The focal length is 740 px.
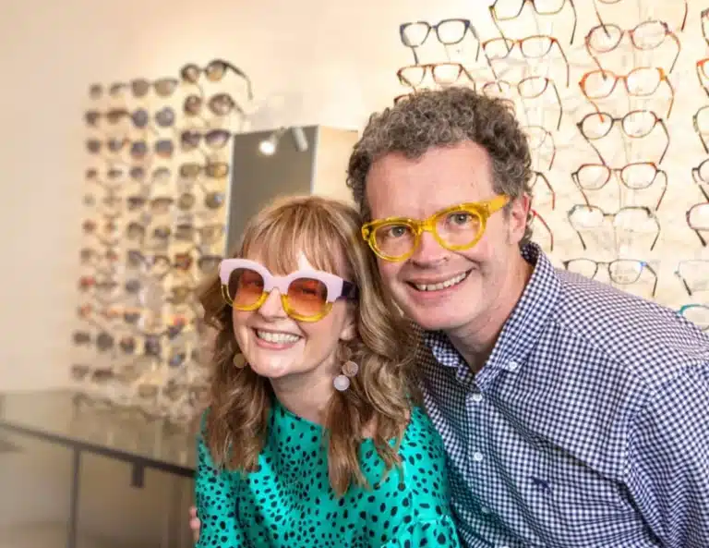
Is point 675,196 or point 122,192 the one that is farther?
point 122,192

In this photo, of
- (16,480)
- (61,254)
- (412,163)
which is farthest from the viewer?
(61,254)

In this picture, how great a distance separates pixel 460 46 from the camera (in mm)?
2250

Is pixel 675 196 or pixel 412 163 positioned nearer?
pixel 412 163

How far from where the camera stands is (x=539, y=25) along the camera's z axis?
83.6 inches

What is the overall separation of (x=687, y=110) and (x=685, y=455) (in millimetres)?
1122

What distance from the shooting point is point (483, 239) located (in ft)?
3.90

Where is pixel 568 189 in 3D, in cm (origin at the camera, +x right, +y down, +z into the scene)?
(60, -24, 207)

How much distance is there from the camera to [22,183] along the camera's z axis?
361cm

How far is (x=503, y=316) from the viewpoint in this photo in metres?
1.26

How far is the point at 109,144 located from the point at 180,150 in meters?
0.43

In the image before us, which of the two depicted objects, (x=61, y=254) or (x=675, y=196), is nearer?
(x=675, y=196)

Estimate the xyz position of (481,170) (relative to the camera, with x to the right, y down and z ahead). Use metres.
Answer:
(0.21, -0.17, 1.22)

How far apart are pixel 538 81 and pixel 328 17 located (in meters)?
0.90

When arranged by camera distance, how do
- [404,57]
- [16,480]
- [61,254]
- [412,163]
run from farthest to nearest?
[61,254], [16,480], [404,57], [412,163]

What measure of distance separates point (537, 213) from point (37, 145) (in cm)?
259

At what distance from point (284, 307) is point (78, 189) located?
2.57m

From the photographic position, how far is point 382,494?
1239 millimetres

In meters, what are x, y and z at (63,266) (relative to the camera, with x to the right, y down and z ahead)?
(-1.40, -0.04, 3.54)

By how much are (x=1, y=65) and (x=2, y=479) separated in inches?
78.5

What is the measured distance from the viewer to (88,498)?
9.23 feet

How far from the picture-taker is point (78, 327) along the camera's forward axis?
11.4ft

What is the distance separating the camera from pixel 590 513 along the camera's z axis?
1.19 meters
